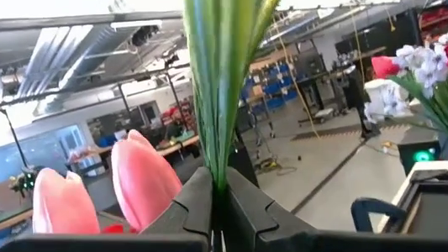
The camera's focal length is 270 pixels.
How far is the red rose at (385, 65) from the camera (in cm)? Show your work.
Real span ≈ 3.9 cm
Edge pixels: (385, 56), (385, 78)
Apparent span = 78 − 56 = 22 px
Distance from the camera = focal length × real span ÷ apparent span = 270 × 3.9 ÷ 22 = 47.9 cm
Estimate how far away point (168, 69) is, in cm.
502.3
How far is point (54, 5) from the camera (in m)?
2.571
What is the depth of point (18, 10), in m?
2.379
